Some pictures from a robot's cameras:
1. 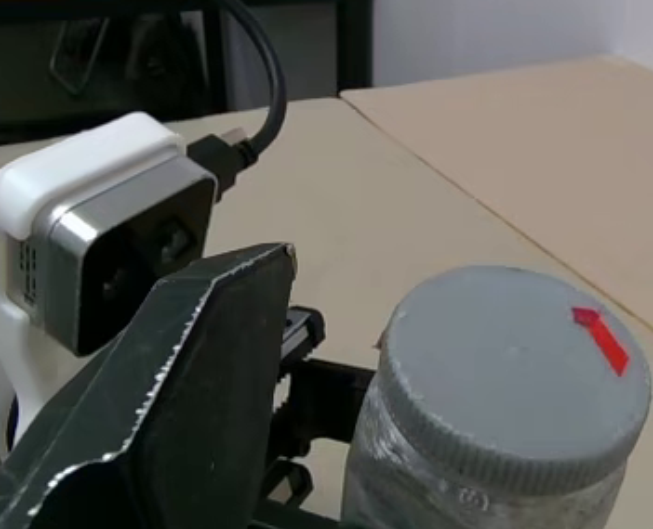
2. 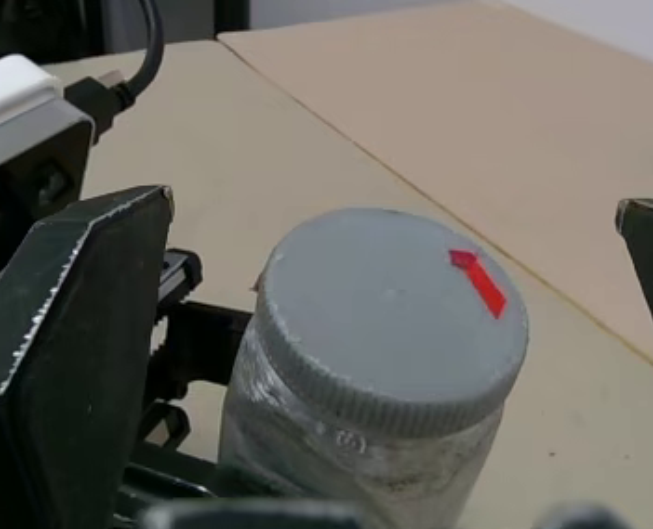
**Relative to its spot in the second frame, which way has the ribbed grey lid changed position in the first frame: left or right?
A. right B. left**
A.

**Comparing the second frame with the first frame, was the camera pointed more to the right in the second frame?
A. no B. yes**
B.

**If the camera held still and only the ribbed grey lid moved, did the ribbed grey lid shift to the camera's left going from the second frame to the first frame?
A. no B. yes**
A.

